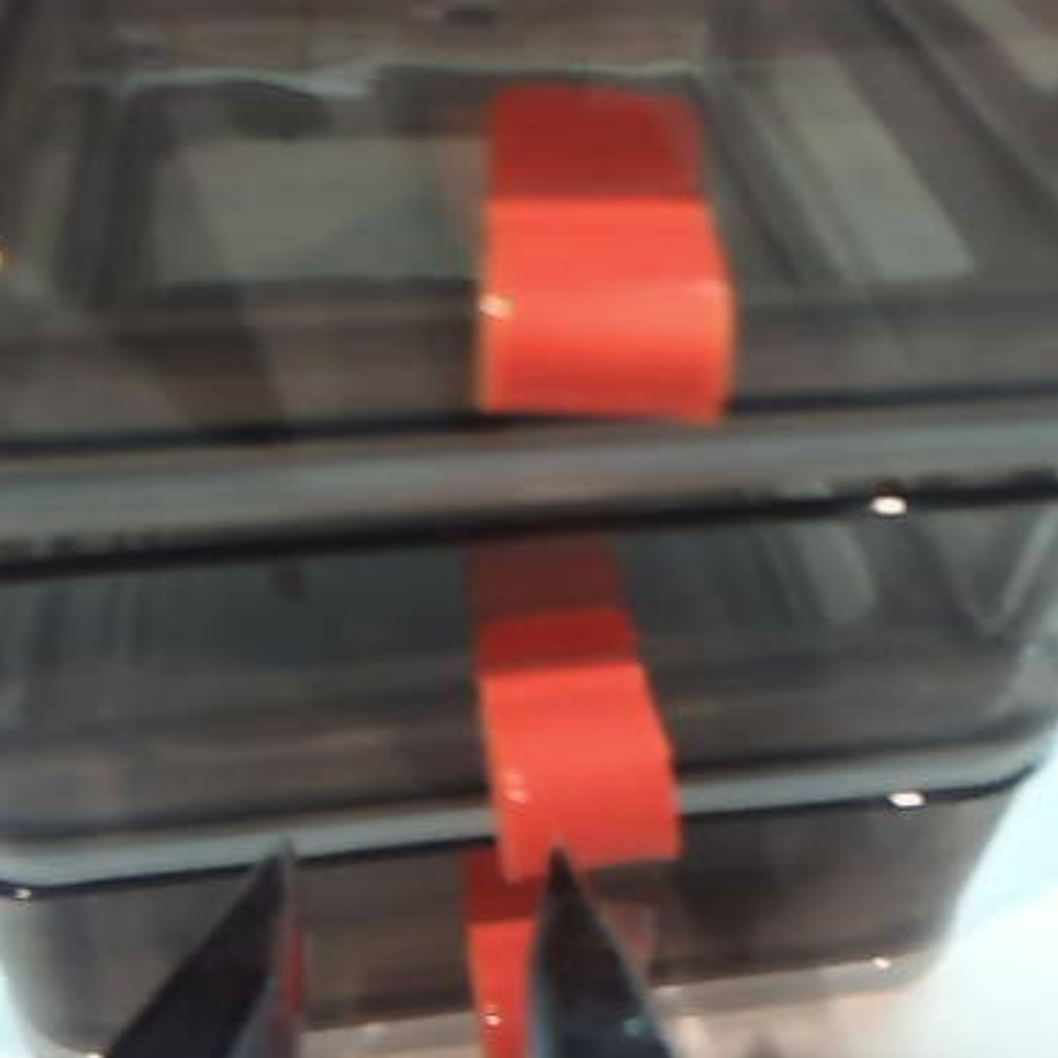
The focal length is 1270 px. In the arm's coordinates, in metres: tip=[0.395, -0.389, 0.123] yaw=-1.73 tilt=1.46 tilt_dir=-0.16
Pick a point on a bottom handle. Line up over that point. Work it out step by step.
Bottom handle: pixel (503, 992)
Spot straight below the gripper: below the image
Offset right in the image ~ 0.008 m
Offset up in the image ~ 0.027 m
Image right, in the arm's axes = (cos(yaw), sin(yaw)) = (cos(-1.73), sin(-1.73)) = (-0.159, -0.987)
Image up, in the arm's axes = (-sin(yaw), cos(yaw)) = (0.987, -0.159)
Move = offset right * image right + offset up * image up = 0.008 * (-0.159, -0.987) + 0.027 * (0.987, -0.159) = (0.025, -0.012) m
Target = tip + move = (0.395, -0.389) + (0.025, -0.012) = (0.420, -0.401) m
Length of the move = sqrt(0.025**2 + (-0.012)**2) = 0.028 m
Already lined up (within 0.02 m)? 0.028 >= 0.02, so no
